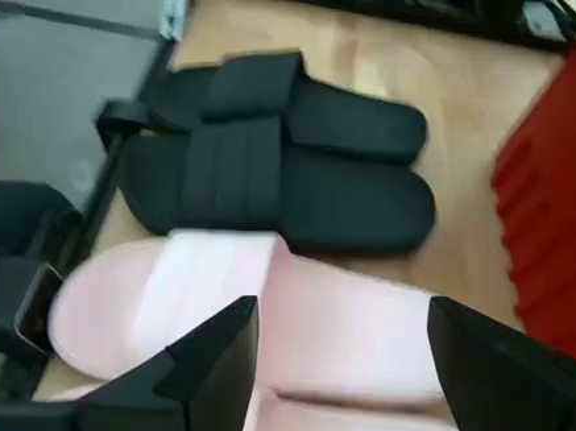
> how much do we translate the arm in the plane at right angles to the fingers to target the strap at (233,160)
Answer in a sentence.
The sideways and vertical offset from the gripper's axis to the strap at (233,160) is 56 millimeters to the left and 5 millimeters up.
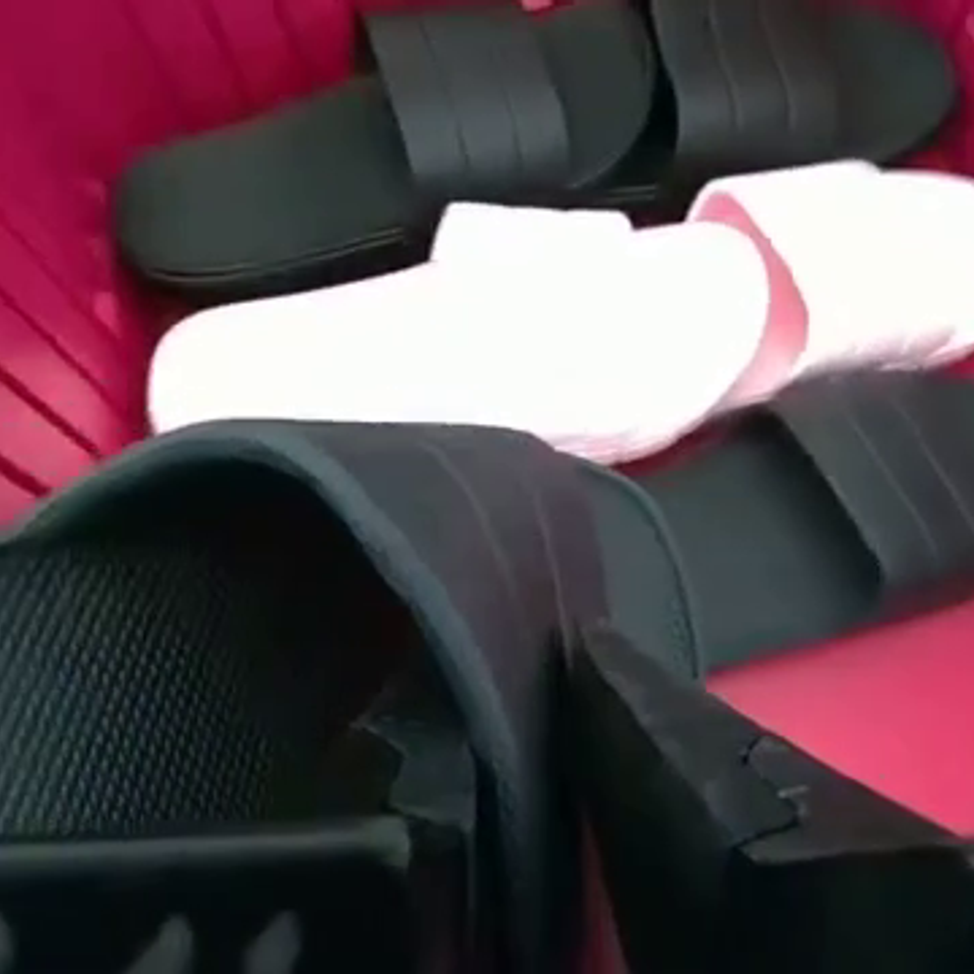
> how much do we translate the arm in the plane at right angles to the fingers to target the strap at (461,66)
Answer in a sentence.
The sideways and vertical offset from the gripper's axis to the strap at (461,66) is 8 millimeters to the left and 99 millimeters up.
